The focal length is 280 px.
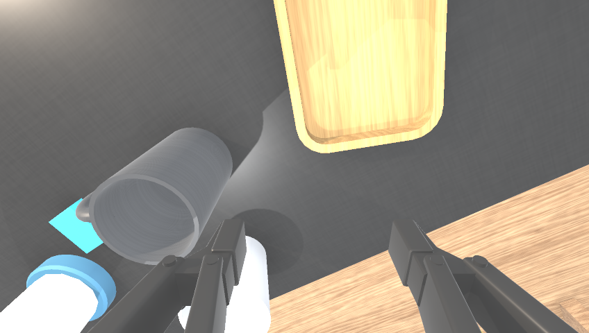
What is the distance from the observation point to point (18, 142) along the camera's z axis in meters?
0.27

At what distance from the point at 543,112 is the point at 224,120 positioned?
0.29m

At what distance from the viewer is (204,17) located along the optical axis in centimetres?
22.4

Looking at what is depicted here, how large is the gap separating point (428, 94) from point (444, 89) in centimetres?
2.2

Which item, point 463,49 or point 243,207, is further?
point 243,207

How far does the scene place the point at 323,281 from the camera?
1313 mm

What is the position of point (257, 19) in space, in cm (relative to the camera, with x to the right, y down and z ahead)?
(-3.0, -11.7, 22.4)

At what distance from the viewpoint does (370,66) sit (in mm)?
235

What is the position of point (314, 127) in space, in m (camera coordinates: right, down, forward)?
(0.018, -0.035, 0.256)

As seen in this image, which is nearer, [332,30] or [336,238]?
[332,30]

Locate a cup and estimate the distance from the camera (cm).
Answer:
(242,303), 29.6 cm

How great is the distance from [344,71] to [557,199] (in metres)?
1.36

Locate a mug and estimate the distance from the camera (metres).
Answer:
(152, 208), 0.236 metres

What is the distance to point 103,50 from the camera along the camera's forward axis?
0.23 m

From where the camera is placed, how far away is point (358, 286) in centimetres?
132.5

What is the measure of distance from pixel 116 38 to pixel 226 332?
0.28 m

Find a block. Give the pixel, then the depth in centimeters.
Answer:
(76, 229), 28.5 centimeters

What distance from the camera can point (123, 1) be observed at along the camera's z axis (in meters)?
0.22

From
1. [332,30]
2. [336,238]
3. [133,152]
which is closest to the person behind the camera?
[332,30]

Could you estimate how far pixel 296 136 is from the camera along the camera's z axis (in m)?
0.26

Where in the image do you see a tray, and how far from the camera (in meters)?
(363,69), 0.236 meters
